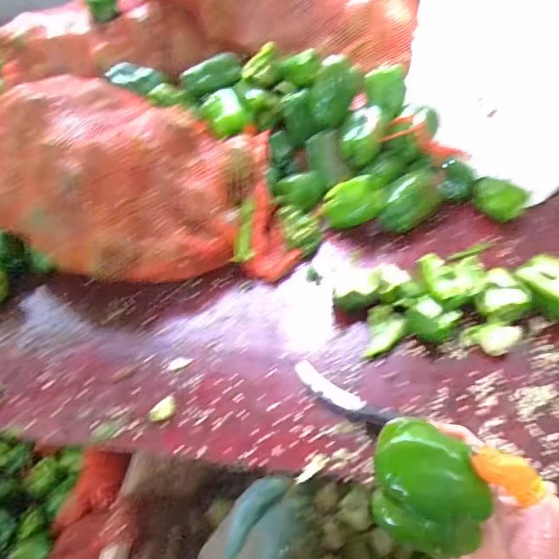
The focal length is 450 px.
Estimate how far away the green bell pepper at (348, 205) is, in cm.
79.7
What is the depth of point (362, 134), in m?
0.816
